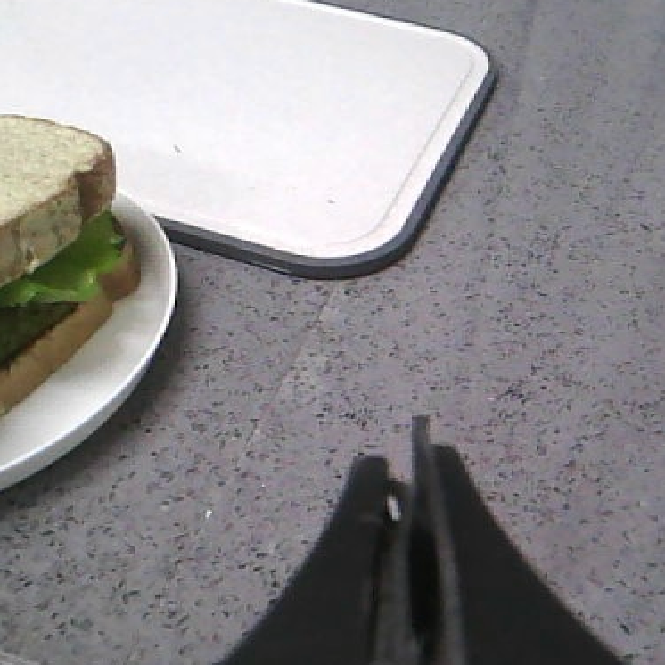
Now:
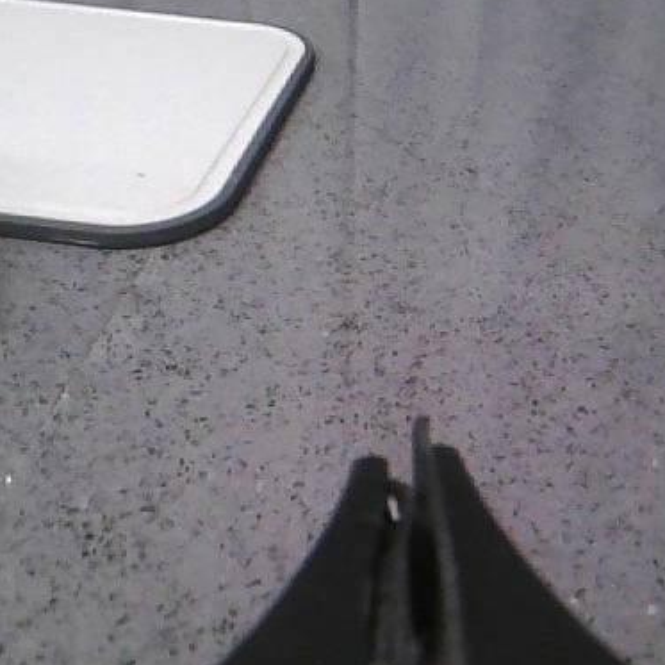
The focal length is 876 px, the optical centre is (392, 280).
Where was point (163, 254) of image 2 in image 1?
[345, 288]
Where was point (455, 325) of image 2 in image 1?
[617, 407]
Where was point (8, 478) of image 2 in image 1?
[207, 512]
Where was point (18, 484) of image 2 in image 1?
[216, 519]
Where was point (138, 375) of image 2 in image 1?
[320, 419]
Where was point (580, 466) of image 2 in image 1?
out of view
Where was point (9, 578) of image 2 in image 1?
[208, 615]
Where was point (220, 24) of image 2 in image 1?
[407, 27]
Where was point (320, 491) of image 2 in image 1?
hidden
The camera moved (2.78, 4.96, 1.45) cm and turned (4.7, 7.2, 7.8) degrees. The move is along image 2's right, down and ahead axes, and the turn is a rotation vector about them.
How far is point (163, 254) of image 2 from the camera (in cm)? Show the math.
In image 1: (345, 288)
Lens distortion: small
Corrected for the turn = (345, 288) rotated by (-4.7, -7.2, -7.8) degrees = (240, 375)
Disparity in y = 375 − 254 = 121 px
Pixels from centre = 375 − 280 = 95 px
Depth = (focal length × move down − pixels from centre × move ahead) / disparity = (876 × 4.96 − 95 × 1.45) / 121 = (4344.96 − 137.75) / 121 = 4207.21 / 121 = 34.8 cm
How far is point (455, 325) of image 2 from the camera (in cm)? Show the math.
In image 1: (617, 407)
Lens distortion: small
Corrected for the turn = (617, 407) rotated by (-4.7, -7.2, -7.8) degrees = (525, 453)
Disparity in y = 453 − 325 = 128 px
Pixels from centre = 453 − 280 = 173 px
Depth = (focal length × move down − pixels from centre × move ahead) / disparity = (876 × 4.96 − 173 × 1.45) / 128 = (4344.96 − 250.85) / 128 = 4094.11 / 128 = 32.0 cm
